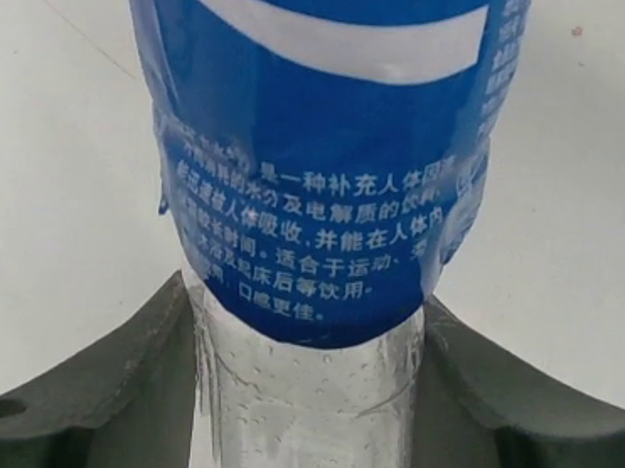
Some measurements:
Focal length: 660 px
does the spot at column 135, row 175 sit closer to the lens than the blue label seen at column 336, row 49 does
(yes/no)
no
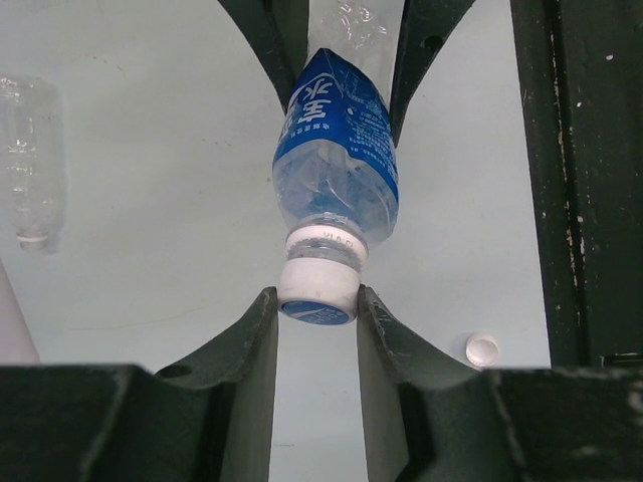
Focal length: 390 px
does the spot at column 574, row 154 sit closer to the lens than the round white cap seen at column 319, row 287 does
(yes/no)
no
